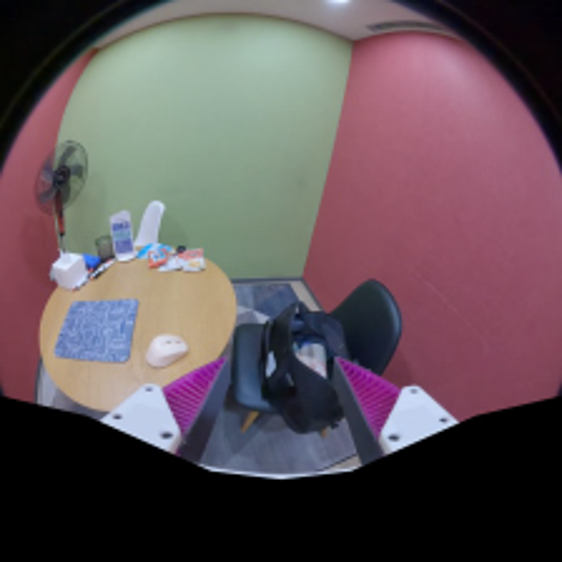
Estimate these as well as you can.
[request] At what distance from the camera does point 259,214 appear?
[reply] approximately 169.7 cm
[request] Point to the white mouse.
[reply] 169,349
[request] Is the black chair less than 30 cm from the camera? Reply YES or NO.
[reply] NO
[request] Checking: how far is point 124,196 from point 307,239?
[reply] approximately 160.9 cm
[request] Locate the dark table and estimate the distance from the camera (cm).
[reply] not in frame
